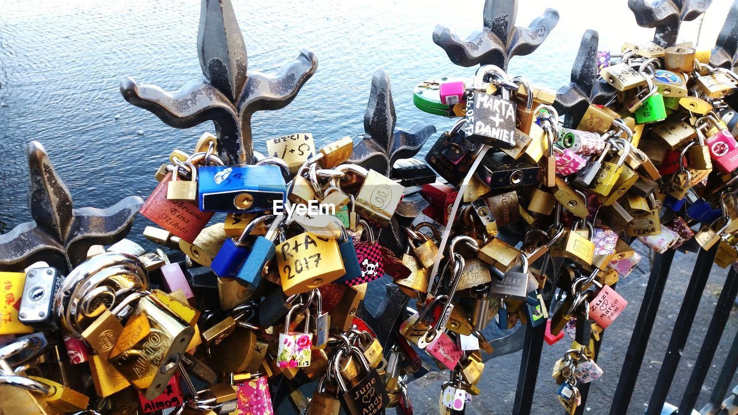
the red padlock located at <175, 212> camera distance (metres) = 0.64
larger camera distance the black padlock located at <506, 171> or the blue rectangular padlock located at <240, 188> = black padlock
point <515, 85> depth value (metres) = 0.74
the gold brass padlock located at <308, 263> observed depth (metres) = 0.64
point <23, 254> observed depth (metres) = 0.61
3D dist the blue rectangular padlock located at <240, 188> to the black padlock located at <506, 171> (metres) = 0.27
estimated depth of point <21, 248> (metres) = 0.61
